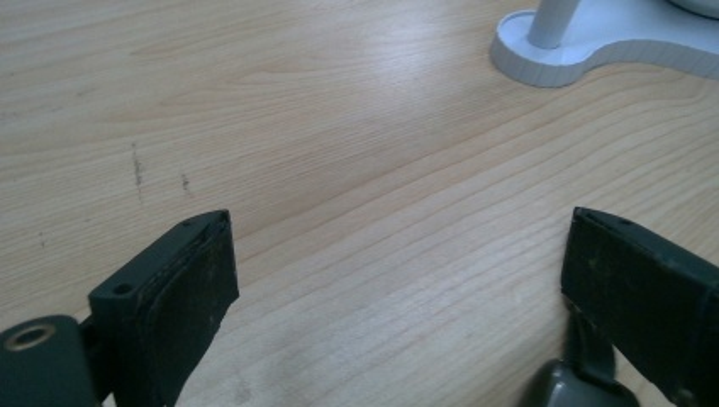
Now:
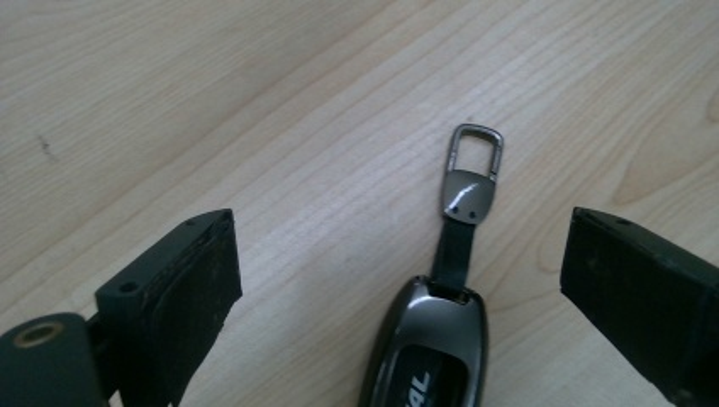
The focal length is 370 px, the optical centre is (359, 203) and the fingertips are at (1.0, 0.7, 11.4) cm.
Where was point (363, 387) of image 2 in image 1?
out of view
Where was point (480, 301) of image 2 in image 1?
[631, 393]
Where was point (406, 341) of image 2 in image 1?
out of view
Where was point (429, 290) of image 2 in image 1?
[577, 377]
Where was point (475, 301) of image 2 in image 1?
[627, 393]
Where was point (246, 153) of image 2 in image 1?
[371, 218]
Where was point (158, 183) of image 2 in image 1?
[282, 231]
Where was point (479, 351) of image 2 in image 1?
out of view
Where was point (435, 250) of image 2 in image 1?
[562, 340]
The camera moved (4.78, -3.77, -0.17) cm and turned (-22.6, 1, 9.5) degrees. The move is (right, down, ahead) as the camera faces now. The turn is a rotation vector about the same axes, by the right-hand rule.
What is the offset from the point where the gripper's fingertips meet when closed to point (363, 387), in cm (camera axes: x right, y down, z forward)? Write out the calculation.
Match in image 1: out of view, so can't triangulate
Estimated depth ≈ 13.3 cm
Right of the camera = (x - centre x) * depth / focal length = (363 - 359) * 13.3 / 370 = 0.1 cm
Down from the camera = (y - centre y) * depth / focal length = (387 - 203) * 13.3 / 370 = 6.6 cm
From the fingertips = (right, down, depth) - fingertips = (0.1, 6.6, 13.3) - (1.0, 0.7, 11.4) = (-0.9, 5.9, 1.9) cm
If I closed now, would that point be between the fingertips? no
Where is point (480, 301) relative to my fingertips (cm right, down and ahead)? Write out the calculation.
Match in image 1: (631, 393)
Lens distortion: small
Without the rotation = (631, 393) rotated by (22.6, -1, -9.5) degrees = (611, 191)
Disparity in x = 611 - 480 = 131 px
Pixels from centre = 611 - 359 = 252 px
Depth = (focal length * move right - pixels from centre * move ahead) / disparity = (370 * 4.78 - 252 * (-0.17)) / 131 = (1768.6 - (-42.84)) / 131 = 1811.44 / 131 = 13.8 cm
Right of the camera = (x - centre x) * depth / focal length = (480 - 359) * 13.8 / 370 = 4.5 cm
Down from the camera = (y - centre y) * depth / focal length = (301 - 203) * 13.8 / 370 = 3.7 cm
From the fingertips = (right, down, depth) - fingertips = (4.5, 3.7, 13.8) - (1.0, 0.7, 11.4) = (3.5, 3.0, 2.4) cm
If I closed now, would that point be between the fingertips? no
